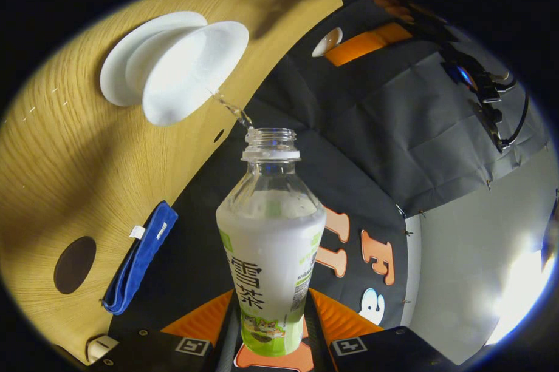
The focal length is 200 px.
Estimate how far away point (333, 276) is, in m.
0.658
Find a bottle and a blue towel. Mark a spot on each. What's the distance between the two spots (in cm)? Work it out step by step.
Bottle: pixel (270, 215), depth ≈ 7.9 cm
Blue towel: pixel (164, 212), depth ≈ 41.7 cm
Difference across the image ≈ 25.1 cm
Depth difference = 41.7 − 7.9 = 33.8 cm
Distance = √(difference across the image² + depth difference²) = √(25.1² + 33.8²) = 42.1 cm
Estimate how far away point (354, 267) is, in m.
0.733
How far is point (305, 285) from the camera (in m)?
0.101
